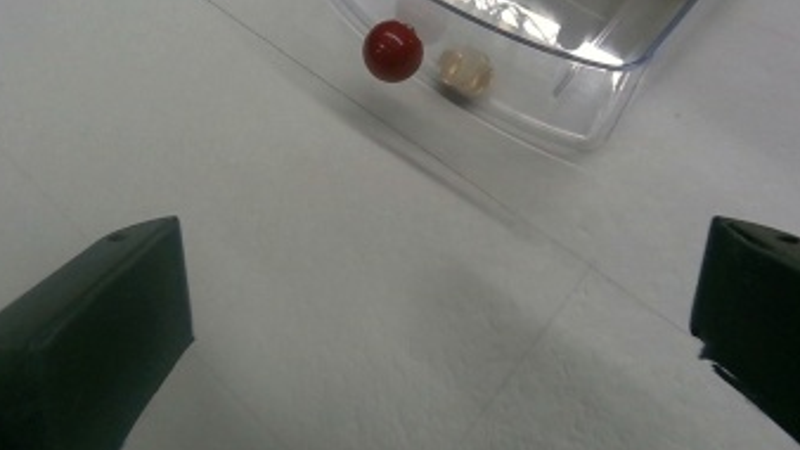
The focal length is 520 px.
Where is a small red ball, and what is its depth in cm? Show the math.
Position in the image: (391, 48)
Opposite edges: (375, 26), (409, 77)
Apparent span = √((409 − 375)² + (77 − 26)²) = 61 px
Physical span ≈ 1.7 cm
Depth = focal length × physical span ÷ apparent span = 520 × 1.7 ÷ 61 = 14.5 cm
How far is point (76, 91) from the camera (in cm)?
18.8
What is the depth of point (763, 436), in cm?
12.9
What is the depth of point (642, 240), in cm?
15.0
